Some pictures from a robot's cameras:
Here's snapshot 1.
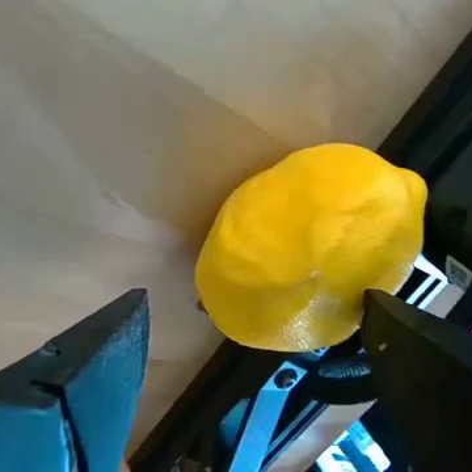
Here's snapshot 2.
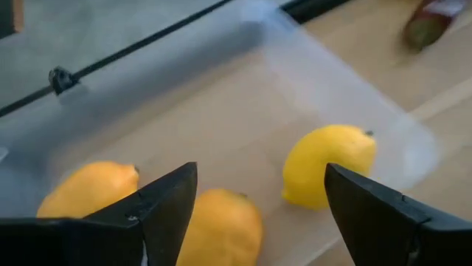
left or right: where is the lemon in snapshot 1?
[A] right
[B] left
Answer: [A]
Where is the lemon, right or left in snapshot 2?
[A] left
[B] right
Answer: [B]
